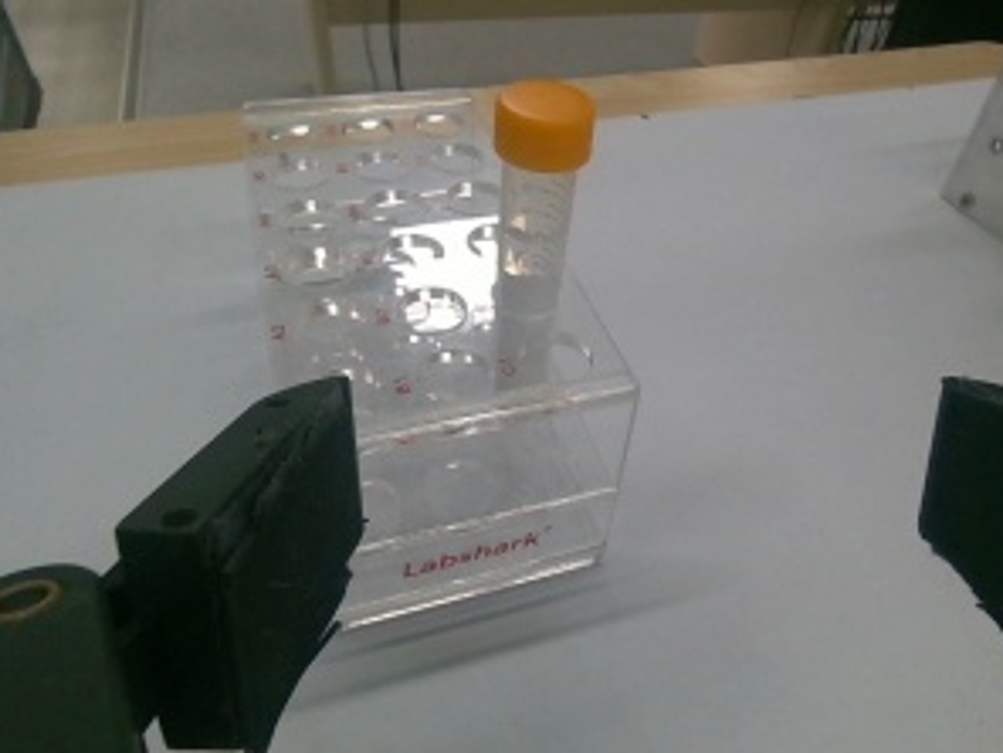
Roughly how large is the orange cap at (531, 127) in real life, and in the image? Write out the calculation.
Physical size ≈ 1.9 cm
Endpoints: (496, 127), (591, 127)
Size in the image = 591 - 496 = 95 px
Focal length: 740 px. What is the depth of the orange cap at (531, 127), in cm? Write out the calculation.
Distance = focal length × physical size / size in the image = 740 × 1.9 / 95 = 14.8 cm
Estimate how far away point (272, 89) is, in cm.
191.6
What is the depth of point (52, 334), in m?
0.264
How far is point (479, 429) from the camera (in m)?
0.158
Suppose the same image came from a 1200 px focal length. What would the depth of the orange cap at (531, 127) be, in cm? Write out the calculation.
Distance = focal length × physical size / size in the image = 1200 × 1.9 / 95 = 24.0 cm
